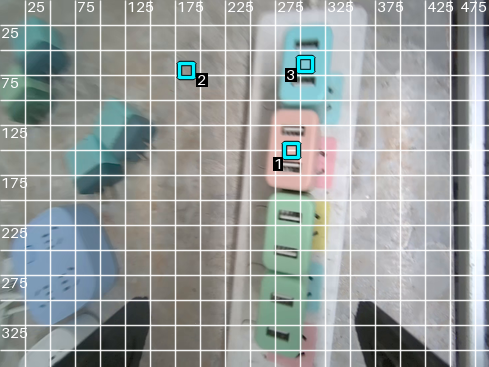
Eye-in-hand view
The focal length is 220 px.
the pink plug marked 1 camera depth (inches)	4.7
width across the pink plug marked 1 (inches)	1.1
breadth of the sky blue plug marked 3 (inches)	1.0
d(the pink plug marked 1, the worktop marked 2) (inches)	6.2
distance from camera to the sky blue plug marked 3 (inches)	4.7
